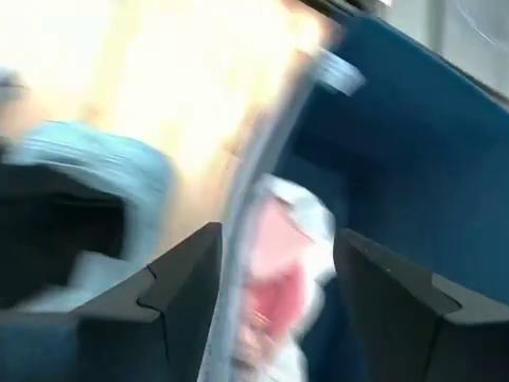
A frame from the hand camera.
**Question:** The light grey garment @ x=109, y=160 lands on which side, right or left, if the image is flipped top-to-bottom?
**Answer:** left

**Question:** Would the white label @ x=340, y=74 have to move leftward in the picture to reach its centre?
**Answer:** yes

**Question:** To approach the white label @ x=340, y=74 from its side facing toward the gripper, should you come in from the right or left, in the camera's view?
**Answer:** left

